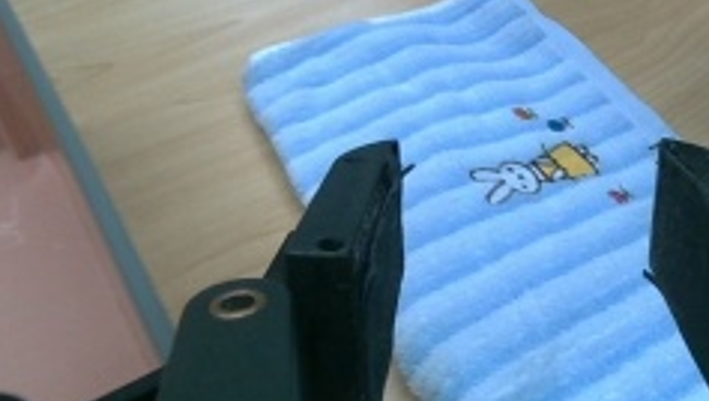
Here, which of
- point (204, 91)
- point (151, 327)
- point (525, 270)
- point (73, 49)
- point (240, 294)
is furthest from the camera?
point (73, 49)

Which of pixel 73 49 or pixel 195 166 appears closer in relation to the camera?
pixel 195 166

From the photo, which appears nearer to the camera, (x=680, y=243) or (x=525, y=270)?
(x=680, y=243)

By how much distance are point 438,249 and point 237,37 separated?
191mm

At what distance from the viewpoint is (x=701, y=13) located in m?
0.36

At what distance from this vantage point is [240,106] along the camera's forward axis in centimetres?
32.4

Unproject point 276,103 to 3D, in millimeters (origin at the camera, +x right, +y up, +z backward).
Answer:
(-34, 45, -302)

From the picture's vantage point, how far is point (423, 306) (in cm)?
22.2

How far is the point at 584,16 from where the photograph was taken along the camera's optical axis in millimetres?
362

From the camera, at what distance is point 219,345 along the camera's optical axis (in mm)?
64

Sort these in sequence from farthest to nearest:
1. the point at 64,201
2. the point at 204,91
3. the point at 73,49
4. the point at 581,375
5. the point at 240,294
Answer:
the point at 73,49
the point at 204,91
the point at 64,201
the point at 581,375
the point at 240,294

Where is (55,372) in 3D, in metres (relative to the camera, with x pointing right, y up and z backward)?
(-0.096, -0.056, -0.233)

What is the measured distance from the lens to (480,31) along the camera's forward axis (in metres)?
0.33

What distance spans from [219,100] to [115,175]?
0.06 m

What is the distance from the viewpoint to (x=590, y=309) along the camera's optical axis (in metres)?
0.22

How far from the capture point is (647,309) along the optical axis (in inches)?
8.52

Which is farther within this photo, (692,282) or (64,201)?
(64,201)

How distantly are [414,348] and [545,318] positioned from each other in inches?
1.79

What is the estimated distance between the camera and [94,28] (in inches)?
14.80

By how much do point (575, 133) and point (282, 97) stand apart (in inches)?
5.31

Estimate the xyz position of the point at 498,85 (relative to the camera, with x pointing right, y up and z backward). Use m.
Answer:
(0.069, 0.055, -0.300)

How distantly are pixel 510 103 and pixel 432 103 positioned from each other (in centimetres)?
3.6

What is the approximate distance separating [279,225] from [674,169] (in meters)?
0.20
